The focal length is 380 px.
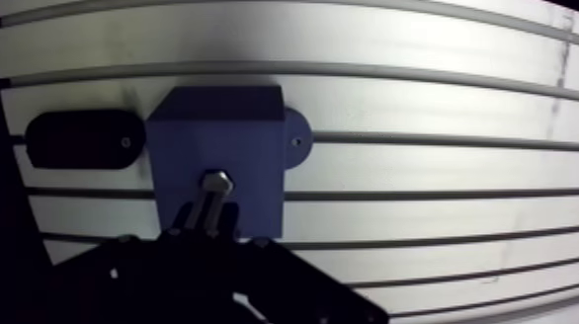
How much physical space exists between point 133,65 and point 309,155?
0.473ft

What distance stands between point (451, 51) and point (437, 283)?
0.752ft

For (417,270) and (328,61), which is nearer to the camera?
(328,61)

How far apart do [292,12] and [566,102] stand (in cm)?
24.9

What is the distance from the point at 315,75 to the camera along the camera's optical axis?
0.25 meters

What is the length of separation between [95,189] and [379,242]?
0.816ft

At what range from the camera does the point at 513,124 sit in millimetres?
275

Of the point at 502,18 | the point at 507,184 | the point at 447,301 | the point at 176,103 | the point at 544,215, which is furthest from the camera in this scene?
the point at 447,301

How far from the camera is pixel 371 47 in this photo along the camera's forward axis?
9.66 inches

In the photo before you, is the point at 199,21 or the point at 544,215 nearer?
the point at 199,21

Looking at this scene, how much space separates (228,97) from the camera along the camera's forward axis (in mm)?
229

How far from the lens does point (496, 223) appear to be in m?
0.32

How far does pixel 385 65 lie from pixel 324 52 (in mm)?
44

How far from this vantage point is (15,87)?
241mm

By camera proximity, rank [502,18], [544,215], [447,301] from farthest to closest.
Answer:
[447,301]
[544,215]
[502,18]

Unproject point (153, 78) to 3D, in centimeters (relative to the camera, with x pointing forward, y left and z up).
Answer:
(24.7, 9.4, 5.8)

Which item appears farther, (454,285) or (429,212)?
(454,285)

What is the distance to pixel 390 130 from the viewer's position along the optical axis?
0.894 ft

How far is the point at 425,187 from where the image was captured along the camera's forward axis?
297mm

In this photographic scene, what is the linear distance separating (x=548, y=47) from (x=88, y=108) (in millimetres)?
366

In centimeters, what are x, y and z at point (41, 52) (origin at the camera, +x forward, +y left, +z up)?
(23.0, 18.4, 8.3)

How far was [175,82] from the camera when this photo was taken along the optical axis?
0.820 feet

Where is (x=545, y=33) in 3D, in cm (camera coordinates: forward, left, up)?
(24.6, -21.1, 10.7)
